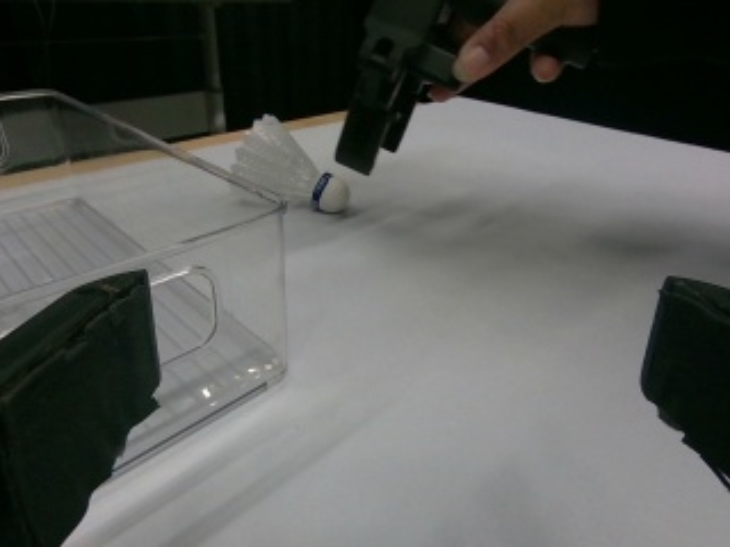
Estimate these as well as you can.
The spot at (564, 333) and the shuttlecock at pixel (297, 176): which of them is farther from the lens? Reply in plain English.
Between the spot at (564, 333) and the shuttlecock at pixel (297, 176), the object deeper in the scene is the shuttlecock at pixel (297, 176).
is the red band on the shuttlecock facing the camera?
The band is blue, not red
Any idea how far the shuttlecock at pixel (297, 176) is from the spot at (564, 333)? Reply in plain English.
The real-world distance between the shuttlecock at pixel (297, 176) and the spot at (564, 333) is approximately 8.0 inches.
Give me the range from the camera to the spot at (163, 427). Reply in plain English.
The range from the camera to the spot at (163, 427) is 7.0 inches.
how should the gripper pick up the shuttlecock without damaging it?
Gently, by the rounded base
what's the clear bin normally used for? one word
Storage
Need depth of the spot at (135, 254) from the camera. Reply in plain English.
The camera sees the spot at (135, 254) at a depth of 11.7 inches.
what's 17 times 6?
17 times 6 is 102.
